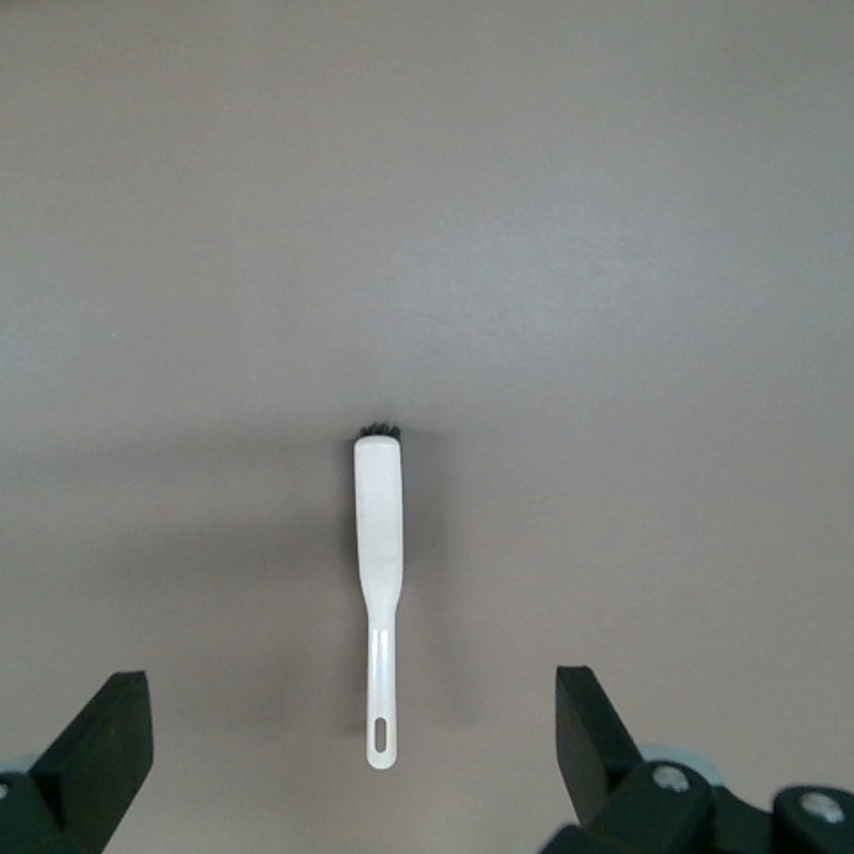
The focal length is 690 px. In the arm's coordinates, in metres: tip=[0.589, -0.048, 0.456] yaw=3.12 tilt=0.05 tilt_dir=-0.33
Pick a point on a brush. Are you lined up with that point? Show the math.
Brush: pixel (378, 445)
Where the gripper would land: (407, 444)
Error right in the picture ≈ -0.024 m
Error up in the picture ≈ 0.005 m
Picture right, in the arm's axes = (cos(yaw), sin(yaw)) = (cos(3.12), sin(3.12)) = (-1.000, 0.022)
Picture up, in the arm's axes = (-sin(yaw), cos(yaw)) = (-0.022, -1.000)
Move = error right * picture right + error up * picture up = -0.024 * (-1.000, 0.022) + 0.005 * (-0.022, -1.000) = (0.024, -0.006) m
New position = tip + move = (0.589, -0.048) + (0.024, -0.006) = (0.613, -0.054) m
Length of the move = sqrt(0.024^2 + (-0.006)^2) = 0.025 m
Lined up (within 0.02 m)? 0.025 >= 0.02, so no
